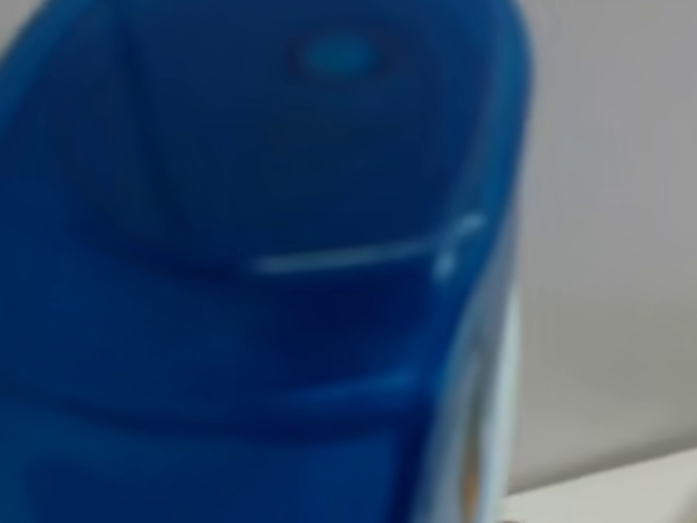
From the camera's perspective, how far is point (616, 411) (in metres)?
0.542

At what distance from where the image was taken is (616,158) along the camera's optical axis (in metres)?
0.443

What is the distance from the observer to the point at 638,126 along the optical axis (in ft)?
1.437

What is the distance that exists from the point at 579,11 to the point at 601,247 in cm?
11.2

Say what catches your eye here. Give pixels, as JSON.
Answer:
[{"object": "blue cap", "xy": [238, 342]}]

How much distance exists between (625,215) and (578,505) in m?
0.143

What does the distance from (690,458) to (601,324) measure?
0.114 m

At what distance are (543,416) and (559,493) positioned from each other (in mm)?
40

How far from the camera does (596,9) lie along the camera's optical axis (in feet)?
1.318

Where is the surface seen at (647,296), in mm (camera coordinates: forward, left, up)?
(507, -135, -16)

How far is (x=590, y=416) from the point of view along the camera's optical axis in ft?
1.753

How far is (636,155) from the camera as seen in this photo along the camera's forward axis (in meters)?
0.447

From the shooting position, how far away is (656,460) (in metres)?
0.562

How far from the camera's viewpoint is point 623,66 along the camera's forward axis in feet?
1.371

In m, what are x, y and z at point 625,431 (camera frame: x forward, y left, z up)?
(0.553, -0.138, -0.085)
